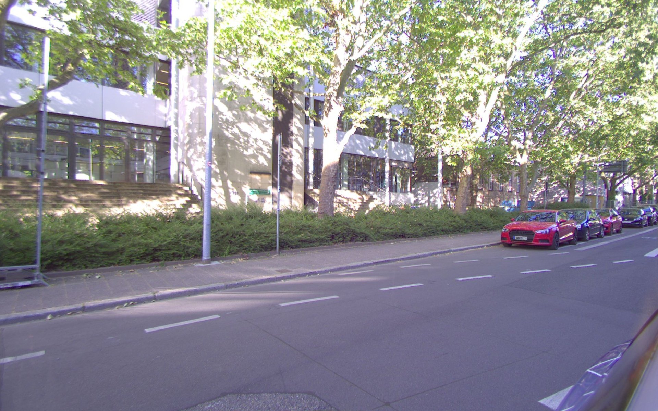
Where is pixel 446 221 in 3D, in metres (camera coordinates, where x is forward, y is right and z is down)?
(15.51, 5.56, 0.86)

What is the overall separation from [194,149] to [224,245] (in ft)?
30.4

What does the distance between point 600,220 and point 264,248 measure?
1628cm

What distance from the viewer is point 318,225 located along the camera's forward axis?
35.2 ft

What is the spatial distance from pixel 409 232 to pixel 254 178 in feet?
28.4

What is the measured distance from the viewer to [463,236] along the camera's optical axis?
590 inches

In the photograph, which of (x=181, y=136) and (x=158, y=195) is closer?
(x=158, y=195)

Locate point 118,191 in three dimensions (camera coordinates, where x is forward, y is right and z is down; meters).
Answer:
(13.75, -8.35, -0.39)

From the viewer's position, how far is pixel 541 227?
11955 mm

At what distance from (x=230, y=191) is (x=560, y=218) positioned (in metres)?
14.2

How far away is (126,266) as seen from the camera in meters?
7.07

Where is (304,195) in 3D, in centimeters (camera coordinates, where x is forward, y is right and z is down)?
(2103, -123, -36)

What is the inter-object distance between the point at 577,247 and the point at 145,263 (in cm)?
1405

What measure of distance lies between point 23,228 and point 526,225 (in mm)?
14477

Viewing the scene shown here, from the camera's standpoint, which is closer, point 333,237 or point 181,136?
point 333,237

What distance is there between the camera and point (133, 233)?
7805 millimetres

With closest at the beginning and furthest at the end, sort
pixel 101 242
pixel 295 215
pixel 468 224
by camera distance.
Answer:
pixel 101 242 < pixel 295 215 < pixel 468 224

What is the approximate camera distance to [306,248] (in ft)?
32.9

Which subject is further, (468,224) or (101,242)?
(468,224)

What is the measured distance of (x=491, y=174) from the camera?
47.2m

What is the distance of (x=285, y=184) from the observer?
1915 centimetres

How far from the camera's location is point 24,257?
20.2ft

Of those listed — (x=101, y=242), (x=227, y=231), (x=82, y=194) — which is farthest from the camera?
(x=82, y=194)
